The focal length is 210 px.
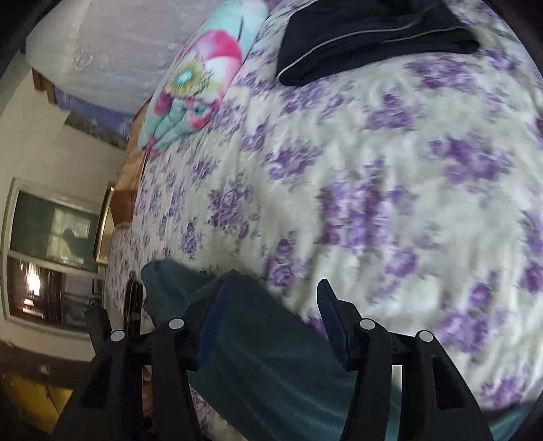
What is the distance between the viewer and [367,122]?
0.151 metres

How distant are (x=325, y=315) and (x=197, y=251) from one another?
0.219 metres

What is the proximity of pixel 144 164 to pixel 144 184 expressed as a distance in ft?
0.316

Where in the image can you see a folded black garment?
(367, 34)

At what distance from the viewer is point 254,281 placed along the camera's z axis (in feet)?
0.616

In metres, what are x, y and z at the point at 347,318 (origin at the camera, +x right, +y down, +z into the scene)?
(0.032, 0.038, 0.081)

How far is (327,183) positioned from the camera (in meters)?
0.170

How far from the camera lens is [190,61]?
0.277 meters

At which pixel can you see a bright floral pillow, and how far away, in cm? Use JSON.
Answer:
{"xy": [200, 75], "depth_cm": 27.5}

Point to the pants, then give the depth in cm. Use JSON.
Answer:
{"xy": [258, 356], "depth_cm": 14.6}

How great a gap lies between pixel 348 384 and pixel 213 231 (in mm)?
224

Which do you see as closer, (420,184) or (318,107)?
(420,184)

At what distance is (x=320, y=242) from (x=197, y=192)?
8.15 inches

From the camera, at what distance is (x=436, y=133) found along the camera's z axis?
0.107 m

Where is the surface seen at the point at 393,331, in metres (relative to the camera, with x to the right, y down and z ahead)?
(0.079, 0.066, 0.109)

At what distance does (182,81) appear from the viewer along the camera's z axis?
27.6 centimetres

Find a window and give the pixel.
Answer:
[51, 251]

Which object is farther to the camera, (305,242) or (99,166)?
(99,166)

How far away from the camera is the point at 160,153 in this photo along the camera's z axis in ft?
1.726

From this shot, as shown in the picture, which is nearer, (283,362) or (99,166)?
(283,362)

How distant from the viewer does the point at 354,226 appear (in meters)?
0.146

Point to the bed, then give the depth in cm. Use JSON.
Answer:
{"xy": [390, 176], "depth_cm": 13.2}
